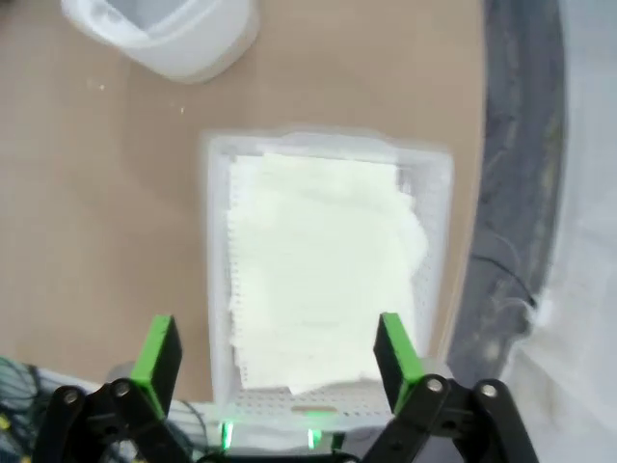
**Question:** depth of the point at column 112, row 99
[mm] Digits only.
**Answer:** 325

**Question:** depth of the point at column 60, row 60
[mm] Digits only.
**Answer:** 305

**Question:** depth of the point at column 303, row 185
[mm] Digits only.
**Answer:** 345

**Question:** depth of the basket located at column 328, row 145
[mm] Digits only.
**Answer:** 287

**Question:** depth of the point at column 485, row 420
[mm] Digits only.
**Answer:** 83

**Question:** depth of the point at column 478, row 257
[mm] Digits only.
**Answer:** 1343

